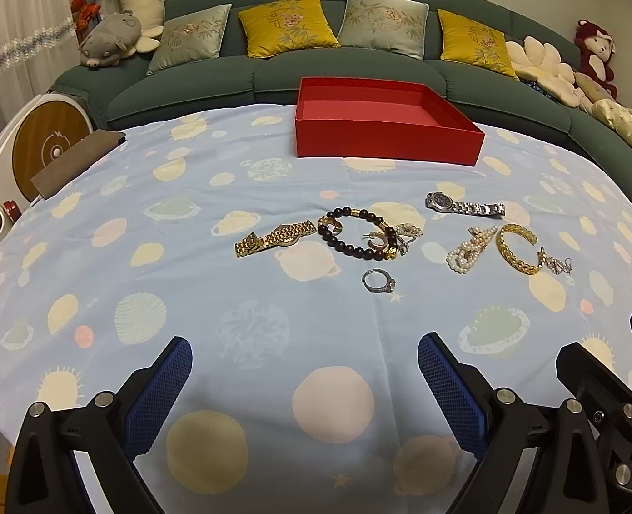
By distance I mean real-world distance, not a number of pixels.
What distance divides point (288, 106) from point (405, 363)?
462 mm

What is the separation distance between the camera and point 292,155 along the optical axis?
33.0cm

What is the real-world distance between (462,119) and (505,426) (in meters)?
0.404

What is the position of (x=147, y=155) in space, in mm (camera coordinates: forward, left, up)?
(360, 260, 158)

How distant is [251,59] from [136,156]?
2.888ft

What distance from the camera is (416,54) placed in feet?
3.296

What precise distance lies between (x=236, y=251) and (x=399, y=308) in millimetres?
133

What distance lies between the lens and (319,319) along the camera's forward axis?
18.3 centimetres

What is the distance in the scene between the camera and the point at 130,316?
18.0 centimetres

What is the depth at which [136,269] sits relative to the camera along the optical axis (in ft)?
0.694

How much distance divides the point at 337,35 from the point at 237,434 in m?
1.491

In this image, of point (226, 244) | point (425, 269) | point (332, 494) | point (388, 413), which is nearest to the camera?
point (332, 494)

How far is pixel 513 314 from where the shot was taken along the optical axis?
17.7cm

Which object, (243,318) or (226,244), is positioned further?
(226,244)

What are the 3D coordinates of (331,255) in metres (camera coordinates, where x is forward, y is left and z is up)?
(0.220, -0.012, 0.001)

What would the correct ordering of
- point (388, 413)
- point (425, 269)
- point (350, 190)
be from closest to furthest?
point (388, 413) < point (425, 269) < point (350, 190)

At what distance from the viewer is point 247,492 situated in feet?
0.354

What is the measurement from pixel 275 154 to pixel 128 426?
329mm

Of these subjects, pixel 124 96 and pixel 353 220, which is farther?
pixel 124 96

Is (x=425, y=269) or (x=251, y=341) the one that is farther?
(x=425, y=269)

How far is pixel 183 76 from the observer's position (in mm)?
871

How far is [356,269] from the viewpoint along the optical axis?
211 millimetres

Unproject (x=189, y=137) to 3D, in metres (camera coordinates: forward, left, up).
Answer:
(0.385, 0.198, 0.189)
